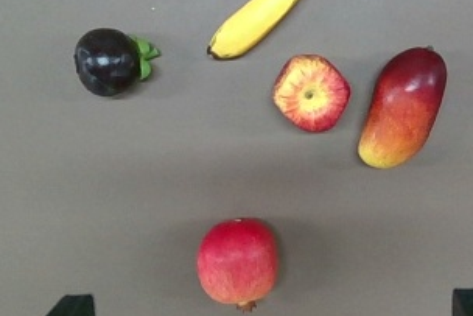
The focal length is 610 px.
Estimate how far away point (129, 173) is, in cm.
59.8
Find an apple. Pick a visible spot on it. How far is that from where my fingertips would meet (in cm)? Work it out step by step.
Where the fingertips would meet: at (278, 304), depth ≈ 16.4 cm
Apple: at (311, 92), depth ≈ 54.1 cm
Ahead = object depth - fingertip depth = 54.1 - 16.4 = 37.7 cm
Right of the fingertips ≈ 0.7 cm
Down from the fingertips ≈ -4.8 cm
Straight-line distance = √(ahead² + right² + down²) = √(37.7² + 0.7² + (-4.8)²) = 38.0 cm
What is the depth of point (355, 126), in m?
0.601
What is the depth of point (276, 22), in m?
0.570
